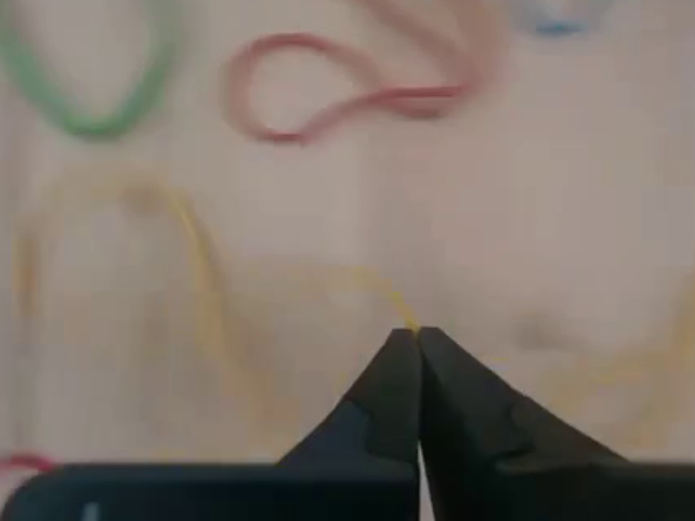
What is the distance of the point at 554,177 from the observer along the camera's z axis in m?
0.167

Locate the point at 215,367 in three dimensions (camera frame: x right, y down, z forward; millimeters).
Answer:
(-37, 30, 151)

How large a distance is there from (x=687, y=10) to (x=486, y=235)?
105 mm

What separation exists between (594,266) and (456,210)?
0.048m

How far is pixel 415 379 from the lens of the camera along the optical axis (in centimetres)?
8.2

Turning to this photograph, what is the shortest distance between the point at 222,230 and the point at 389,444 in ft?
0.343

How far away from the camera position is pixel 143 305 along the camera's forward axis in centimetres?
14.9

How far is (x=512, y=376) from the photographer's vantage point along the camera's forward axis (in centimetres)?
16.2

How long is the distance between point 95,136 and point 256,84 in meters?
0.048

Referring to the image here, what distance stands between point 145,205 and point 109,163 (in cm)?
1.6

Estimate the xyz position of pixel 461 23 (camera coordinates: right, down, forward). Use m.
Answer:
(0.036, -0.074, 0.166)

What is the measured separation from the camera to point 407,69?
6.42 inches

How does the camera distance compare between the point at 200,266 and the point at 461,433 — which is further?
the point at 200,266

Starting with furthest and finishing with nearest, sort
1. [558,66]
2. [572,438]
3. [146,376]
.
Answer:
1. [558,66]
2. [146,376]
3. [572,438]

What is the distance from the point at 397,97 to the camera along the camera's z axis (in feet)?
0.532

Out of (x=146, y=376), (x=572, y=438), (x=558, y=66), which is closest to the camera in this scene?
(x=572, y=438)

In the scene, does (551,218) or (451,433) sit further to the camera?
(551,218)

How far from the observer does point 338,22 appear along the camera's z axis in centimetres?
16.1

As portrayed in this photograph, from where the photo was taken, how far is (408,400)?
7.3 centimetres

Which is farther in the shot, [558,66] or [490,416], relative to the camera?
[558,66]

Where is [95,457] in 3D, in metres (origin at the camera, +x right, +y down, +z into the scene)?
(-0.069, 0.054, 0.145)

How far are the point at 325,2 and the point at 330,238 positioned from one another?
7.1 centimetres

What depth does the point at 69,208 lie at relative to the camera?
0.148 meters
